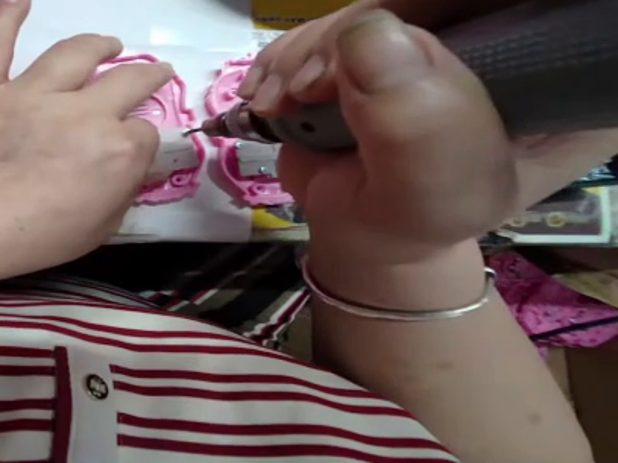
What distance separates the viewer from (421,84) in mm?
102

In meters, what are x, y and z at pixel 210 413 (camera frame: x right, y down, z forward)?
(-0.036, 0.086, 0.191)

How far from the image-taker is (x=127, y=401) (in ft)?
0.590

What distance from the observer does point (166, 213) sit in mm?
236

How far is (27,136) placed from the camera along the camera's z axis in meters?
0.133

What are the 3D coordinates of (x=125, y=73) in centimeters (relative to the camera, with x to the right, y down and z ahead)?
(-6.0, -7.5, 16.2)

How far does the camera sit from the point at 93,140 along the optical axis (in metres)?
0.142

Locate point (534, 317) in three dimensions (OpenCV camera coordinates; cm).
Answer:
(18.9, 10.1, 63.7)

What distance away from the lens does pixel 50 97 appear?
138mm

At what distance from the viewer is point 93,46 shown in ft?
0.499

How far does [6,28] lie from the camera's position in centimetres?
13.6

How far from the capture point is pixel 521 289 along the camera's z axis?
0.629 metres
